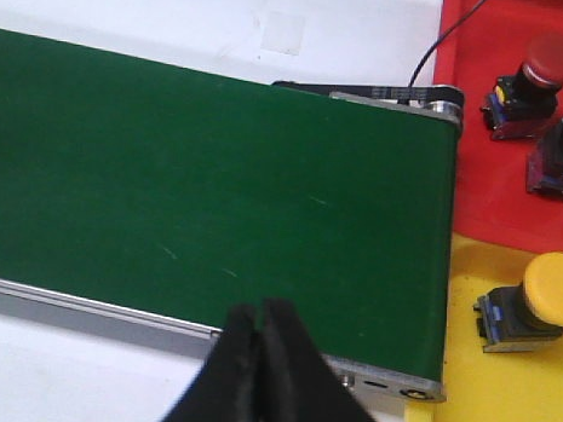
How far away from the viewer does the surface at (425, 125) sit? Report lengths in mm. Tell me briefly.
Measured from the camera, the surface at (425, 125) is 348 mm away.
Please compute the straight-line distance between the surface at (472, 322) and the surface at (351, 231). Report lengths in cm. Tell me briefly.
Going straight from the surface at (472, 322) to the surface at (351, 231) covers 11.1 cm.
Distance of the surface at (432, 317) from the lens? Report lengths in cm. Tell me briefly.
The surface at (432, 317) is at a depth of 29.9 cm.
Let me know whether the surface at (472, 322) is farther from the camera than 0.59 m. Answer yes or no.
no
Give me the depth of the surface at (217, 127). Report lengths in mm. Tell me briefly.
The range from the camera to the surface at (217, 127) is 336 mm.
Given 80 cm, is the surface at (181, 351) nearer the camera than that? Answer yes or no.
yes
